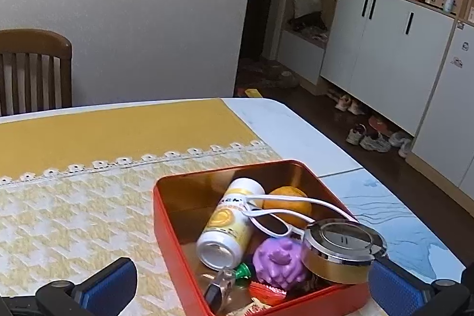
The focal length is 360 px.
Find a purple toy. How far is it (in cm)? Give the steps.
Location: (281, 263)
Endpoints: (273, 237), (284, 291)
Size in pixels = √((284 - 273)² + (291 - 237)²) = 55 px
Real size ≈ 5.0 cm
Distance = focal length × real size / size in pixels = 360 × 5.0 / 55 = 32.7 cm
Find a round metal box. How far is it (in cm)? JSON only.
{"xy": [342, 251], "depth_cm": 28.5}
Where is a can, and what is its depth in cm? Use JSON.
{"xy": [226, 229], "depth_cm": 33.3}
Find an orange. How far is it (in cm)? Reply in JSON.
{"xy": [295, 206], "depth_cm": 37.4}
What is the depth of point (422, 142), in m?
2.048
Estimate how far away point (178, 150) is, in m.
0.524
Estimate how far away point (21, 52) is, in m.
0.914
